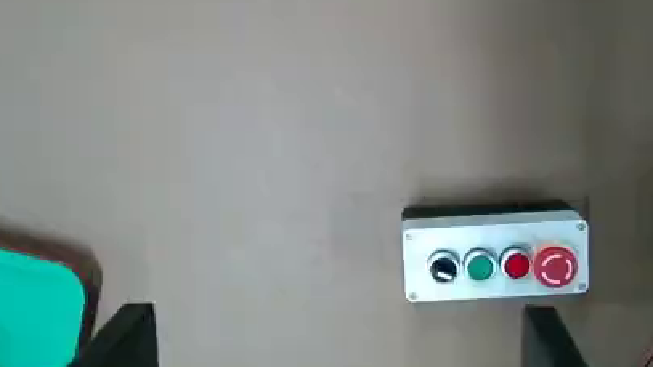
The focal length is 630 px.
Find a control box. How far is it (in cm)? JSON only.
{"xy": [525, 254], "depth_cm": 56.1}
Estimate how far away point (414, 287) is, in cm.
57.9
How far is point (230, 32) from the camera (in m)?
0.619
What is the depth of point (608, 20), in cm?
60.6
